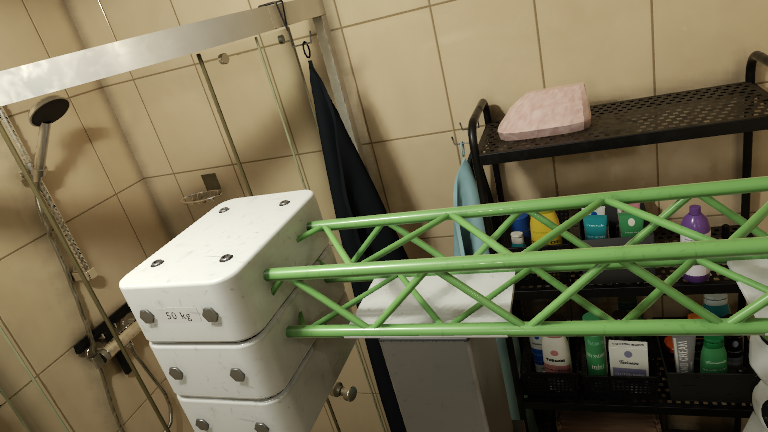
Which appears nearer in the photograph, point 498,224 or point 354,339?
point 354,339

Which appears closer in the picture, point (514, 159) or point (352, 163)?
point (514, 159)

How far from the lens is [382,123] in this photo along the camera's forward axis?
58.54 inches

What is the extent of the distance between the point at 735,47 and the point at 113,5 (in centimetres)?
168.2

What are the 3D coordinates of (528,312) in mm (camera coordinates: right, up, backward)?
(457, -305, -1632)

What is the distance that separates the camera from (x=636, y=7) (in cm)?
117.9

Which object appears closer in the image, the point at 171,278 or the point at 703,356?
the point at 171,278

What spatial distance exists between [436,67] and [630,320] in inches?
38.99

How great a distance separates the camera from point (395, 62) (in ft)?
4.581

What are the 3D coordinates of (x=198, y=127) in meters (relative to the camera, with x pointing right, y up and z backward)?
(-0.603, 0.288, -1.678)

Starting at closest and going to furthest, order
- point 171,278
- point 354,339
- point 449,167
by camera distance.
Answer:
point 171,278, point 354,339, point 449,167

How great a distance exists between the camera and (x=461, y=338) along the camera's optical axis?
23.02 inches

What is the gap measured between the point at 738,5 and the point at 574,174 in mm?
509

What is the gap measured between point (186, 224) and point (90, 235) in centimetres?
33.2

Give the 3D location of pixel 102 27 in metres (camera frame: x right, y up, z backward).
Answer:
(-0.880, 0.589, -1.613)

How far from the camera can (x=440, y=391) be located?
630 millimetres

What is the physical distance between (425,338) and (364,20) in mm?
1019

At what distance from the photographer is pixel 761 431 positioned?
618 millimetres

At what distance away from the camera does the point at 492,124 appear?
4.392 ft

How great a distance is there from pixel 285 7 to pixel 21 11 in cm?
87.3

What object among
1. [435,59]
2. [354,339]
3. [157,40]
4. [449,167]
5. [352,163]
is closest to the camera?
[354,339]

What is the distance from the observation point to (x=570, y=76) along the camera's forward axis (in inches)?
50.61

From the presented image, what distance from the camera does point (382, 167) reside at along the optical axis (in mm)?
1551
